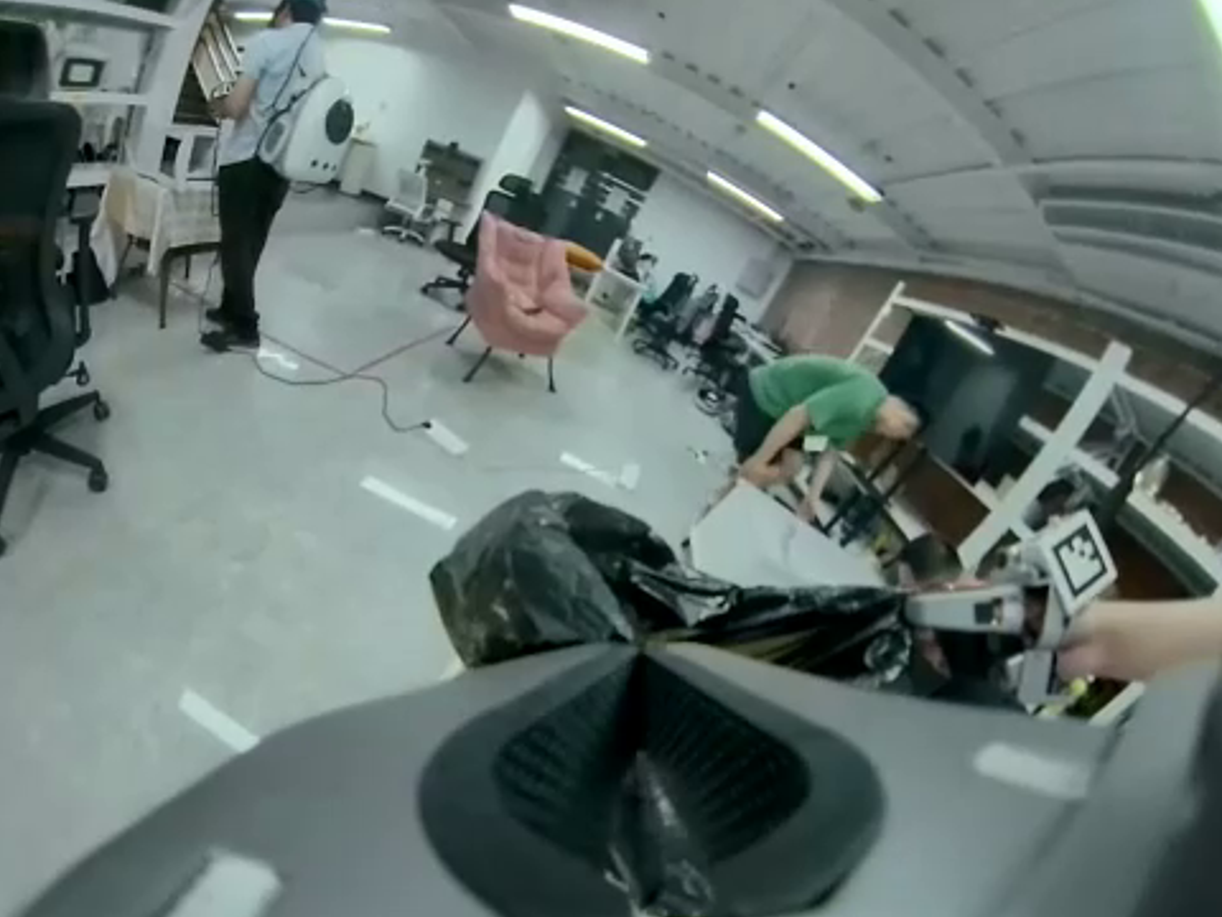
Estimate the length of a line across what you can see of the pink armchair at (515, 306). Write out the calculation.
Real size ≈ 69.4 cm
Edges: (466, 294), (580, 322)
Size in the image = √((580 − 466)² + (322 − 294)²) = 117 px
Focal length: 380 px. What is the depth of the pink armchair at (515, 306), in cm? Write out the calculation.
Depth = focal length × real size ÷ size in the image = 380 × 69.4 ÷ 117 = 225.4 cm
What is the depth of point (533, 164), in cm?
457.7
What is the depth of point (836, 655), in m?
0.271
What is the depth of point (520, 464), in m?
1.721
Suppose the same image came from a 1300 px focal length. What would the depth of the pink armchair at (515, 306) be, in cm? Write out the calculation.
Depth = focal length × real size ÷ size in the image = 1300 × 69.4 ÷ 117 = 771.1 cm
